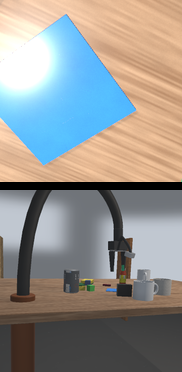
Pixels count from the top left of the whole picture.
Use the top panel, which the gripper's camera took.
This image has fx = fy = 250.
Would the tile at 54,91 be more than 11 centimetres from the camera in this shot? Yes.
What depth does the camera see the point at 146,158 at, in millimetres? 226 millimetres.
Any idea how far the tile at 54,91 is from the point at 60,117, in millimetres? 23 millimetres.
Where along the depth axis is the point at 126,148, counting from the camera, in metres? 0.221 metres.
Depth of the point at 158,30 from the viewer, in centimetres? 17.8 centimetres.
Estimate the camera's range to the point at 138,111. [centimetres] 20.6 centimetres.
